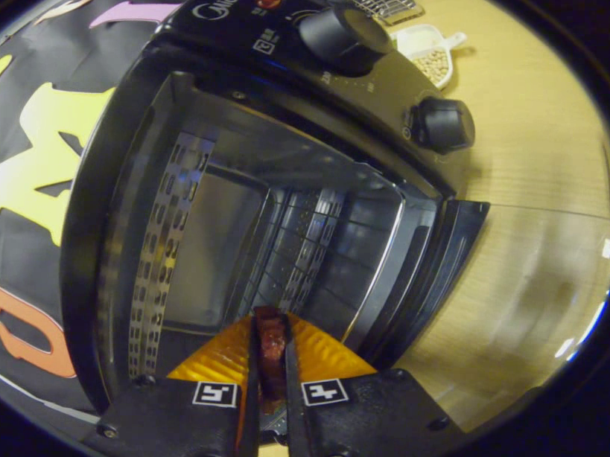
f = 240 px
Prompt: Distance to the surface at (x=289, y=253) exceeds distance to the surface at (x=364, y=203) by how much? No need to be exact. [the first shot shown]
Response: The front-to-back separation from the surface at (x=364, y=203) back to the surface at (x=289, y=253) is 5 cm.

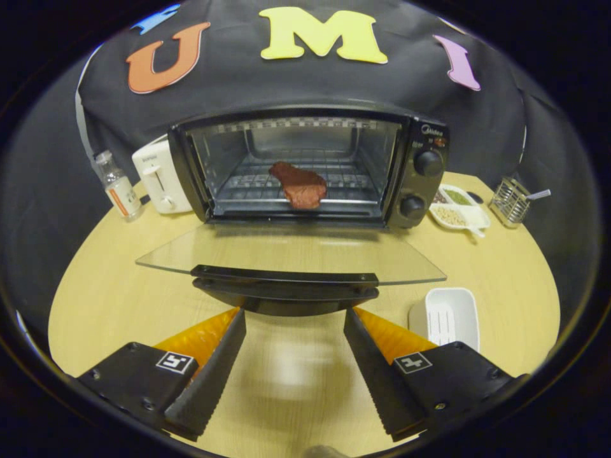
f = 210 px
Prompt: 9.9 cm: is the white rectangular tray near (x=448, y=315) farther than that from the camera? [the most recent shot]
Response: yes

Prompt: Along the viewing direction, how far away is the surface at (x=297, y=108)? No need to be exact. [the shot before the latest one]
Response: The camera is separated from the surface at (x=297, y=108) by 8 cm.

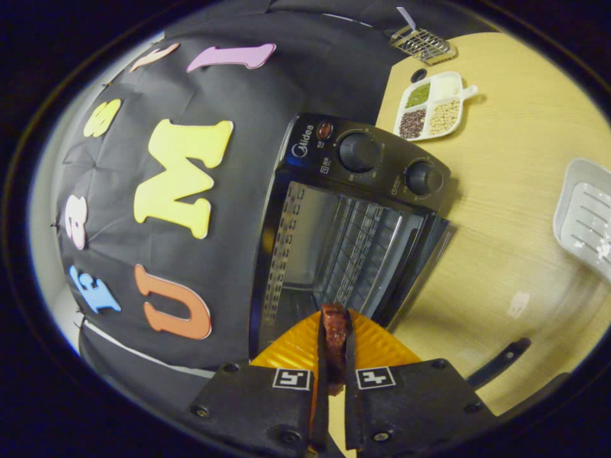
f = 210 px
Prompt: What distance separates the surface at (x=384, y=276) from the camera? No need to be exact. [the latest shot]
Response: The camera depth at the surface at (x=384, y=276) is 24 cm.

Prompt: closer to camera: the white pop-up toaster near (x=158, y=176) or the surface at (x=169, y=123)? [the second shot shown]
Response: Between the white pop-up toaster near (x=158, y=176) and the surface at (x=169, y=123), the one more in the foreground is the white pop-up toaster near (x=158, y=176).

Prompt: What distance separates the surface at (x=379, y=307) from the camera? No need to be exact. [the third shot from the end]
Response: The surface at (x=379, y=307) has a depth from the camera of 14 cm.

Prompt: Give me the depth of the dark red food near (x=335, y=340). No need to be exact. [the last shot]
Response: The depth of the dark red food near (x=335, y=340) is 10 cm.

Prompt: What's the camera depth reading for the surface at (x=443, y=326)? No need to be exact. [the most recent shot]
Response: In camera coordinates, the surface at (x=443, y=326) has a depth of 16 cm.

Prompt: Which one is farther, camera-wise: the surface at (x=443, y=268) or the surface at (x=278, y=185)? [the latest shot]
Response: Between the surface at (x=443, y=268) and the surface at (x=278, y=185), the one lying at greater depth is the surface at (x=443, y=268).

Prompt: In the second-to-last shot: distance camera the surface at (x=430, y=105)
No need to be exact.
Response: As far as I can tell, the surface at (x=430, y=105) is 42 cm from the camera.

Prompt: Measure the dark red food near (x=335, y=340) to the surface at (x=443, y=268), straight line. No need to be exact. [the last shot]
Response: Between the dark red food near (x=335, y=340) and the surface at (x=443, y=268), the distance is 17 cm.

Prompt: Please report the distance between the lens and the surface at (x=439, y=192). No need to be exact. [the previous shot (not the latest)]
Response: The distance between the lens and the surface at (x=439, y=192) is 38 cm.

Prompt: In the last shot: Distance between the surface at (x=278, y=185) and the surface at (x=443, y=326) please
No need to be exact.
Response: The actual distance between the surface at (x=278, y=185) and the surface at (x=443, y=326) is close to 24 cm.

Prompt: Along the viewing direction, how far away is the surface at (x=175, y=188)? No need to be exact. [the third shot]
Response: Along the camera's viewing axis, the surface at (x=175, y=188) is 49 cm out.

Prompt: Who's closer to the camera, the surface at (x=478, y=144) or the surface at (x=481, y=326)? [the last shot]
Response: Looking at the surface at (x=478, y=144) and the surface at (x=481, y=326), the camera sits closer to the surface at (x=481, y=326).

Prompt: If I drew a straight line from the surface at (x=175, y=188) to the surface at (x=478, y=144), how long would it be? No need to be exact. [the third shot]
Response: A string stretched from the surface at (x=175, y=188) to the surface at (x=478, y=144) would measure 67 cm.

